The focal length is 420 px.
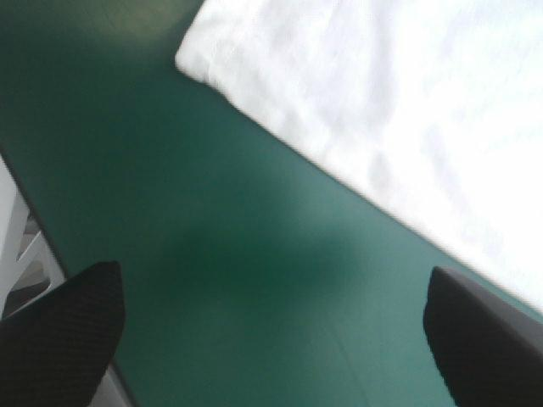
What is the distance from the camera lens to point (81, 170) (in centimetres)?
20.0

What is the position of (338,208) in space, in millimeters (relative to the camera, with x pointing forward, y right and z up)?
(203, 33, -12)

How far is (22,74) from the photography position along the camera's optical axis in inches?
7.87

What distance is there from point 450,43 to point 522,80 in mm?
40

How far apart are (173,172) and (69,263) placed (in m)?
0.064

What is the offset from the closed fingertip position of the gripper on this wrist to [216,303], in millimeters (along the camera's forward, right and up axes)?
(78, -27, -25)

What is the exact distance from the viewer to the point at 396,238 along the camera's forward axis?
8.01 inches

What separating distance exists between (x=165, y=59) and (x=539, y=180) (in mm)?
190

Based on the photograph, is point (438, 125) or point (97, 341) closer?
point (97, 341)

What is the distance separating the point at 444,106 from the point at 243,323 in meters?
0.142

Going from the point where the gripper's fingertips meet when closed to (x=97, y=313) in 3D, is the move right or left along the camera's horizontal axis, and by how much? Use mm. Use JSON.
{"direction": "left", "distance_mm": 44}

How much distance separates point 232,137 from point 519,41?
0.487 feet

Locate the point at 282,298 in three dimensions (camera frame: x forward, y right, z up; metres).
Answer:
(0.201, 0.006, -0.055)

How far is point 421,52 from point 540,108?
64mm

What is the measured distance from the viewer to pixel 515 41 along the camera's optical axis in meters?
0.207

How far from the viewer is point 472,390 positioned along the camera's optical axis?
3.85 inches

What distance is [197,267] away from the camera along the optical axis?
0.657 ft

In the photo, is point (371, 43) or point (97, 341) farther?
point (371, 43)

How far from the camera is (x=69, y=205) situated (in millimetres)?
199

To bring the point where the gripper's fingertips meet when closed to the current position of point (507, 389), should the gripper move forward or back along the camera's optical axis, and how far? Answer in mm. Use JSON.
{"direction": "back", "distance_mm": 38}

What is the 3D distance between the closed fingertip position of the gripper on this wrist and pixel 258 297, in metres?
0.082

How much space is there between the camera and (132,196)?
0.658ft

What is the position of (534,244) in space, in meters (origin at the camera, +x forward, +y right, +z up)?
(0.205, 0.128, -0.029)

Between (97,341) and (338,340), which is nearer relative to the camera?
(97,341)

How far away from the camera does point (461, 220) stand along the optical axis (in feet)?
0.669
